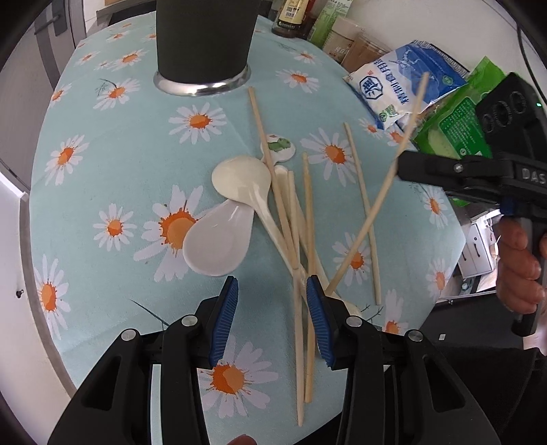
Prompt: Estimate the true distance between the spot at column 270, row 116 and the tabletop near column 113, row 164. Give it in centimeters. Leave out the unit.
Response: 15.5

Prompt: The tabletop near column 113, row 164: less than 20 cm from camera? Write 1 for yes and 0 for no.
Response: 1

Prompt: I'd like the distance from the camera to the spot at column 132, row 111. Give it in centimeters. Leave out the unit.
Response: 15.4

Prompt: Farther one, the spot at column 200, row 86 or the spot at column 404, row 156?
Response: spot at column 200, row 86

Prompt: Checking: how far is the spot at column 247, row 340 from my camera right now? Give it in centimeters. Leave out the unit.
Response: 12.3

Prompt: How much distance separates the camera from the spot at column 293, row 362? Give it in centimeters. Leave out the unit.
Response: 12.4

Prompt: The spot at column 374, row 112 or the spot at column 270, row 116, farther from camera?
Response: spot at column 374, row 112

